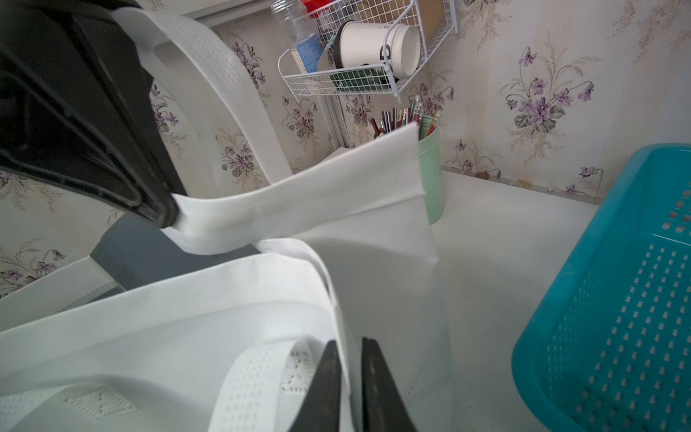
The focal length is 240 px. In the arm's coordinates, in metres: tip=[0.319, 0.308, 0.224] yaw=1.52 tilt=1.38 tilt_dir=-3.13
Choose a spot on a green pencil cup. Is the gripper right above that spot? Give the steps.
Green pencil cup: at (428, 144)
Going straight down, the gripper lands at: (349, 352)
Error right in the picture ≈ 0.096 m
Error up in the picture ≈ 0.294 m
Picture right, in the arm's axes = (cos(yaw), sin(yaw)) = (cos(1.52), sin(1.52)) = (0.051, 0.999)
Picture up, in the arm's axes = (-sin(yaw), cos(yaw)) = (-0.999, 0.051)
Move = error right · picture right + error up · picture up = 0.096 · (0.051, 0.999) + 0.294 · (-0.999, 0.051) = (-0.289, 0.111) m
Goal = tip + move = (0.319, 0.308) + (-0.289, 0.111) = (0.030, 0.419) m
Distance to move = √((-0.289)² + 0.111²) = 0.310 m
Lined up (within 0.02 m)? 0.310 ≥ 0.02, so no
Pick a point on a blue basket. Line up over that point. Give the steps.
Blue basket: at (601, 363)
Going straight down, the gripper lands at: (349, 352)
Error right in the picture ≈ 0.195 m
Error up in the picture ≈ 0.063 m, after correcting for the viewing angle (in raw pixels, the point is below the landing spot)
Picture right, in the arm's axes = (cos(yaw), sin(yaw)) = (cos(1.52), sin(1.52)) = (0.051, 0.999)
Picture up, in the arm's axes = (-sin(yaw), cos(yaw)) = (-0.999, 0.051)
Move = error right · picture right + error up · picture up = 0.195 · (0.051, 0.999) + 0.063 · (-0.999, 0.051) = (-0.053, 0.198) m
Goal = tip + move = (0.319, 0.308) + (-0.053, 0.198) = (0.266, 0.506) m
Distance to move = √((-0.053)² + 0.198²) = 0.205 m
Lined up already (within 0.02 m)? 0.205 ≥ 0.02, so no
